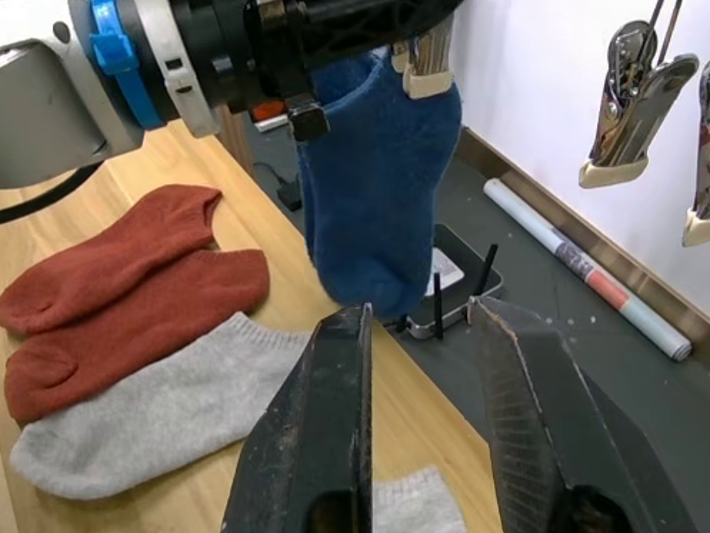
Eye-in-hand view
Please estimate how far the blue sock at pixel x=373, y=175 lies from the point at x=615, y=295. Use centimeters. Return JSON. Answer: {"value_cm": 97.8}
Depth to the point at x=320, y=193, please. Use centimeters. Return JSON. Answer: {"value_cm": 30.8}
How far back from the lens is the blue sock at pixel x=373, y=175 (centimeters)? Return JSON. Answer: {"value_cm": 30.0}
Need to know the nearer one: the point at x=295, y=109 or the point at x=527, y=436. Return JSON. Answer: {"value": "point at x=527, y=436"}
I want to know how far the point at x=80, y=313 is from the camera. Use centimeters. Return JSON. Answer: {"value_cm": 38.1}
